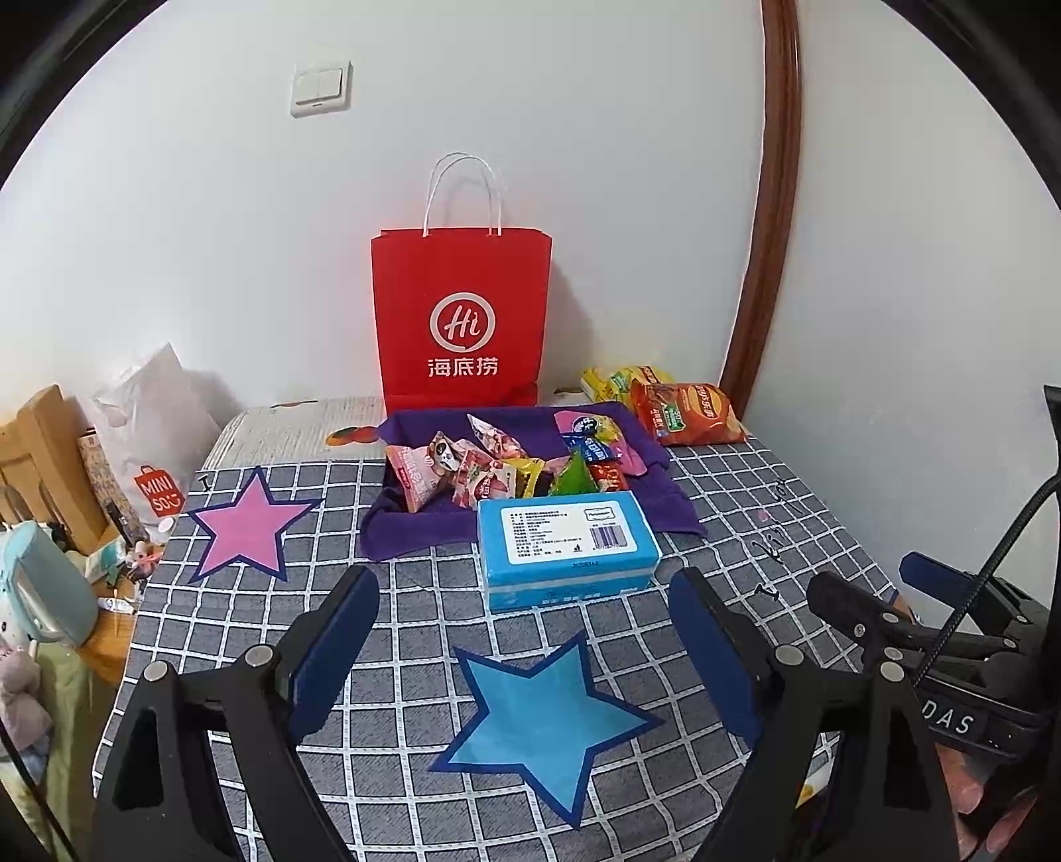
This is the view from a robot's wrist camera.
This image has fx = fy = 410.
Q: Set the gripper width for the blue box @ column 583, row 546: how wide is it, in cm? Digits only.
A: 9.7
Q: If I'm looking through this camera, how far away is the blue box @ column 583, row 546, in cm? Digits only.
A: 34.3
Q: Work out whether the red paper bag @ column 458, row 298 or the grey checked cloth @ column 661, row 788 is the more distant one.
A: red paper bag
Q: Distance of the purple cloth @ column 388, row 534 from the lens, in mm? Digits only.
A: 380
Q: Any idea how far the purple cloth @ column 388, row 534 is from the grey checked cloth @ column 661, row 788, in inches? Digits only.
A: 13.1
